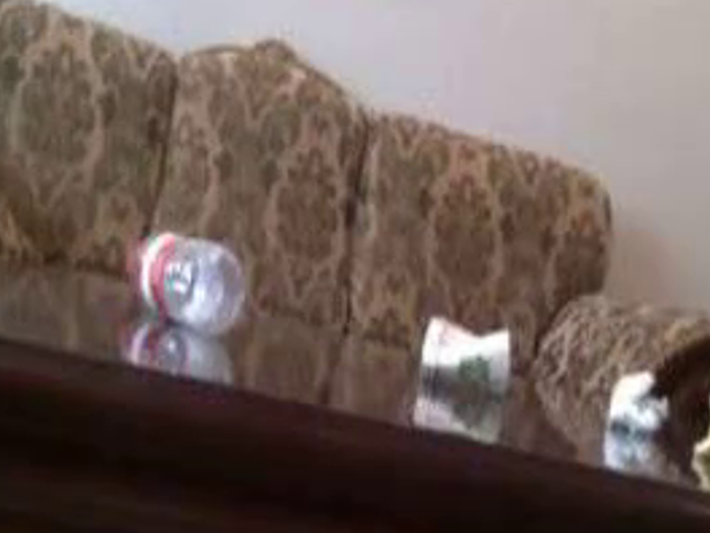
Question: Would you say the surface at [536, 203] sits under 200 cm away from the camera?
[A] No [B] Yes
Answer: A

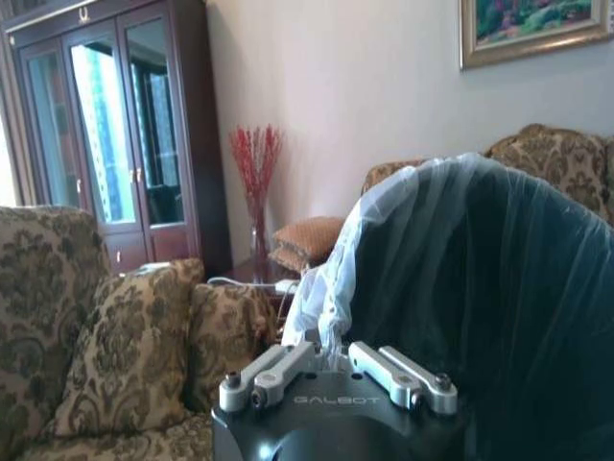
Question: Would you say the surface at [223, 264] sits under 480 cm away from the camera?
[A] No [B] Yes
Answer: B

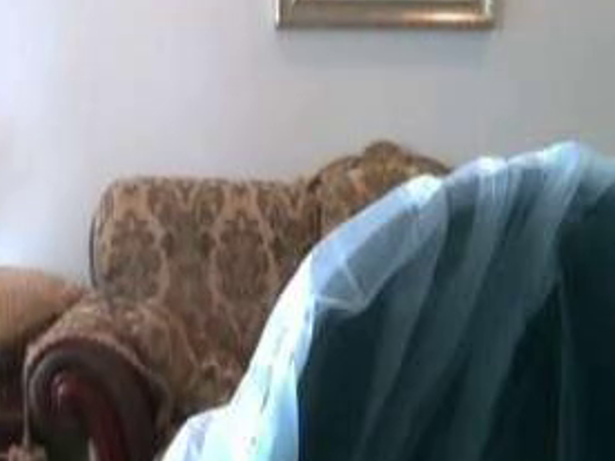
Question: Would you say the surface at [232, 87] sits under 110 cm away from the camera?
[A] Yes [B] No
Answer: B

